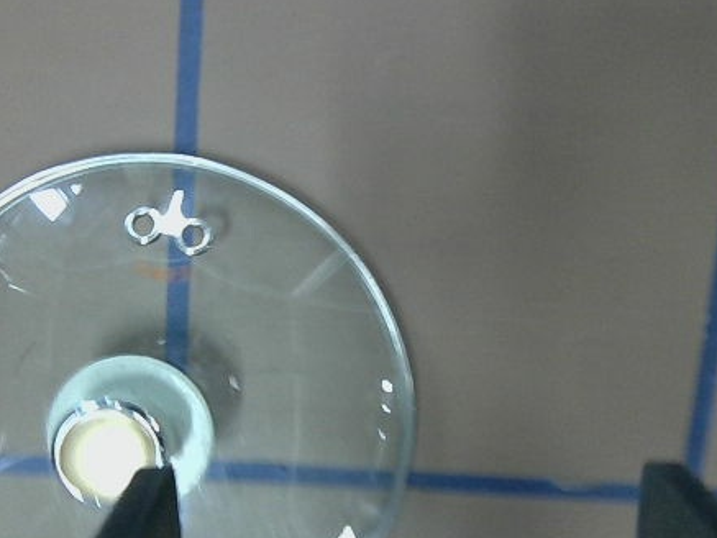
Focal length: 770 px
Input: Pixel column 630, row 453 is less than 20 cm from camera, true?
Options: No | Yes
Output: No
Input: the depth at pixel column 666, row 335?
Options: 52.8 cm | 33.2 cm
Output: 33.2 cm
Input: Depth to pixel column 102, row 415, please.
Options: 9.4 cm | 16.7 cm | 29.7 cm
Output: 29.7 cm
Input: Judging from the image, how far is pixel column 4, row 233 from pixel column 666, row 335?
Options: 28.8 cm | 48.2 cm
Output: 28.8 cm
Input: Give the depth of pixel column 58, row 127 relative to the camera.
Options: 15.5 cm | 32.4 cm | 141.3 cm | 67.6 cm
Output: 32.4 cm
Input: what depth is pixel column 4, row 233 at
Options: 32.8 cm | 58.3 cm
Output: 32.8 cm
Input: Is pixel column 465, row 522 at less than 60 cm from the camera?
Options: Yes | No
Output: Yes
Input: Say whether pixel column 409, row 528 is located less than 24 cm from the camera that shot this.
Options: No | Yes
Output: No
